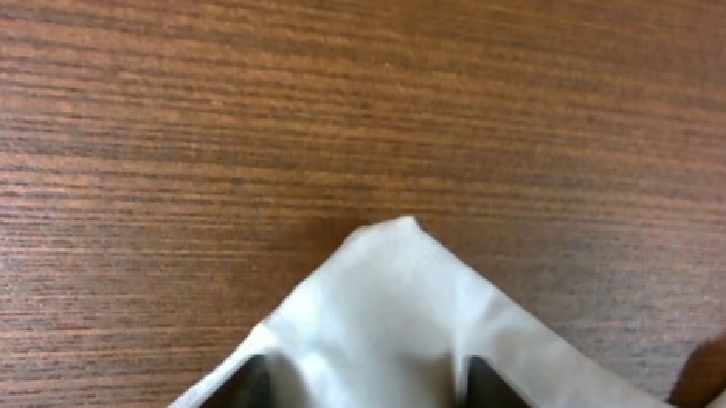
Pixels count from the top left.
In camera coordinates, the spot at <466, 186> has a depth of 0.117 m.
The range from the camera to the spot at <385, 96> is 0.115 m.
The spot at <8, 103> is at a depth of 0.097 m.
The distance from the camera to the spot at <228, 306> comes out to 0.102 m.
From the viewpoint of this photo, the spot at <44, 69> is 0.099 m away.
